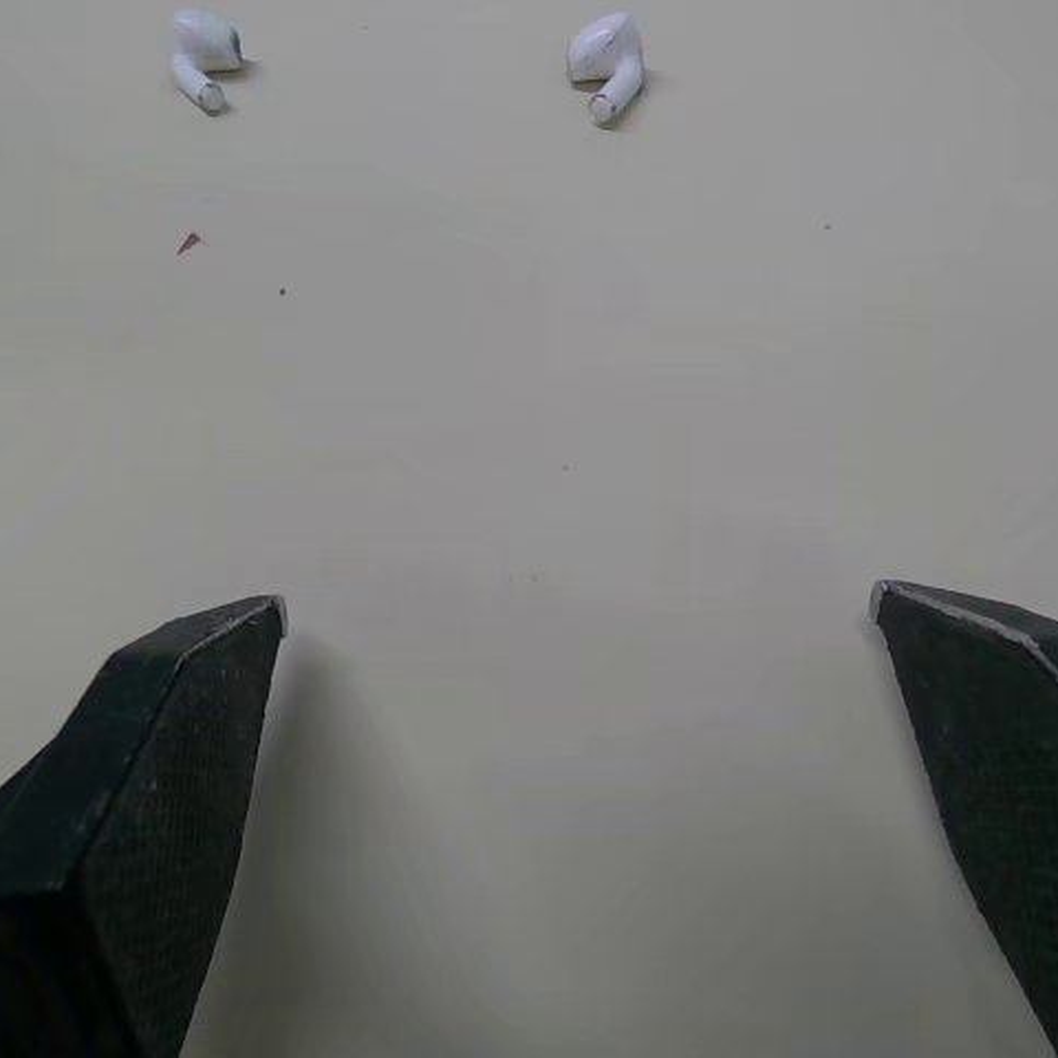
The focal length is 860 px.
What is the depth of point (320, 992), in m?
0.087
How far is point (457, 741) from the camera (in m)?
0.101
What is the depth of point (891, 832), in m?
0.093
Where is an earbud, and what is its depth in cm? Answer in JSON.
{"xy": [203, 38], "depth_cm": 18.5}
